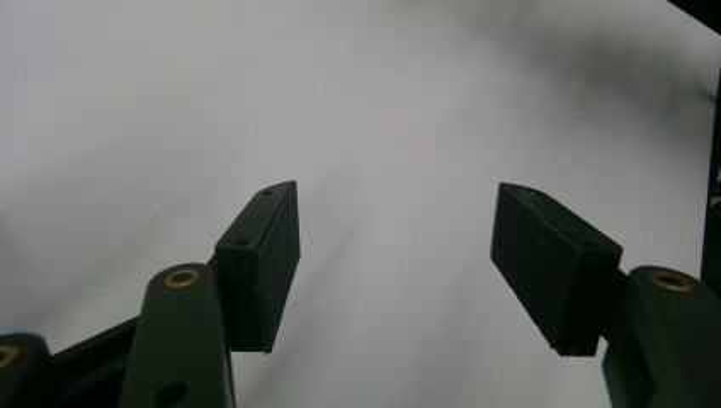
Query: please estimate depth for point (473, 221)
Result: 19.1 centimetres
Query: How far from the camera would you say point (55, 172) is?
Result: 14.9 centimetres
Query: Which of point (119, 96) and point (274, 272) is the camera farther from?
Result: point (119, 96)
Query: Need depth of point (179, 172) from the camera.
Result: 16.2 centimetres
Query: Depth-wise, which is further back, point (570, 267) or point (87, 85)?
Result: point (87, 85)
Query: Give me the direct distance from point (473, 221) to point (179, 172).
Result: 14.3 centimetres
